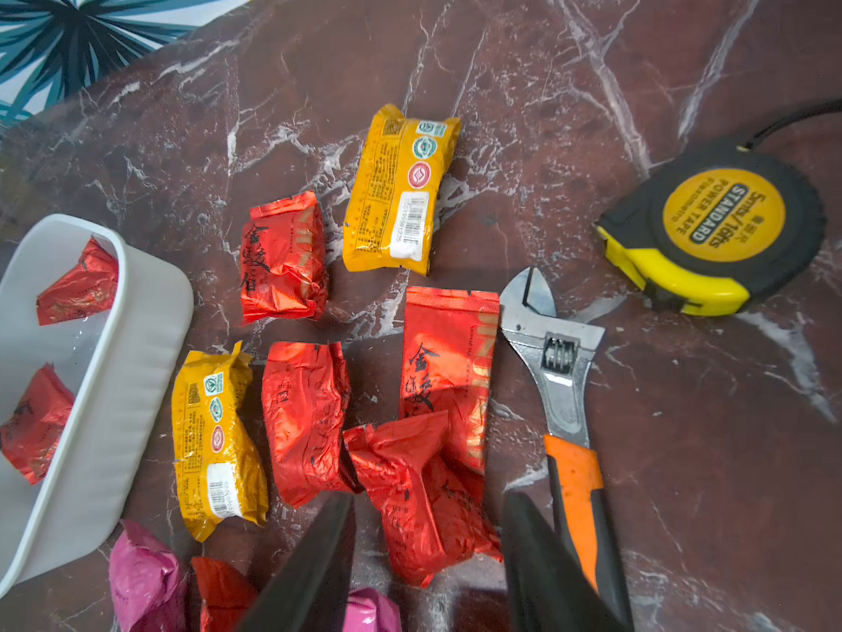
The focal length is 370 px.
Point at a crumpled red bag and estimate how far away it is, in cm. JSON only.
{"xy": [410, 465], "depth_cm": 16.5}
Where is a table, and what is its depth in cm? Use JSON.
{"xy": [757, 432], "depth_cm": 16.3}
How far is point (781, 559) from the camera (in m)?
0.152
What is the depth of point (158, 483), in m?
0.286
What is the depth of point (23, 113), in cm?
54.2
